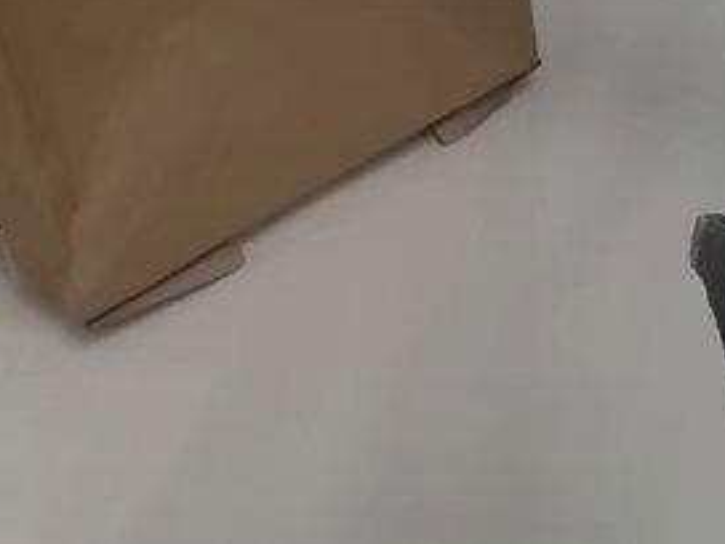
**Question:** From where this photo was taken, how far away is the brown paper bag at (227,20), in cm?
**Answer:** 30.0cm

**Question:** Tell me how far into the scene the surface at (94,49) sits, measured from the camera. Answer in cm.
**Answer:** 27.5cm

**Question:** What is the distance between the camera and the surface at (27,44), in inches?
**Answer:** 10.2in

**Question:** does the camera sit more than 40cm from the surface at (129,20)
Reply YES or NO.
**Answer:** NO

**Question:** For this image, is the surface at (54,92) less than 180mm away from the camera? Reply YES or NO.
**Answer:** NO

